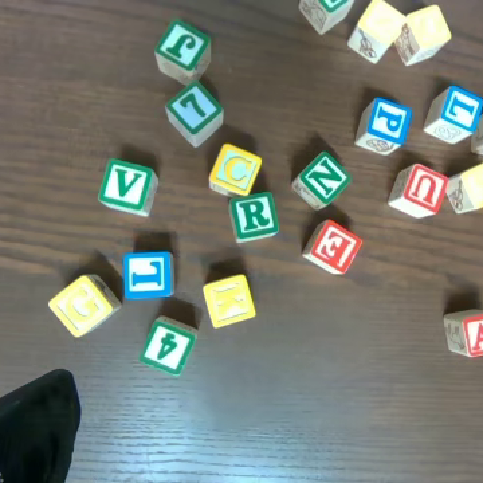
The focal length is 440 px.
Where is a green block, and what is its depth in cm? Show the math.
Location: (251, 208)
Opposite edges: (250, 196), (258, 238)
Span in the image = √((258 − 250)² + (238 − 196)²) = 43 px
True span ≈ 3.0 cm
Distance from the camera = focal length × true span / span in the image = 440 × 3.0 / 43 = 30.7 cm
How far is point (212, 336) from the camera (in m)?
0.33
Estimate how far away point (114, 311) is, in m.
0.31
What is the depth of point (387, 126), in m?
0.33
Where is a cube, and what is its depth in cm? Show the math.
Location: (458, 106)
Opposite edges: (443, 140), (465, 90)
Span in the image = √((465 − 443)² + (140 − 90)²) = 55 px
True span ≈ 4.2 cm
Distance from the camera = focal length × true span / span in the image = 440 × 4.2 / 55 = 33.6 cm
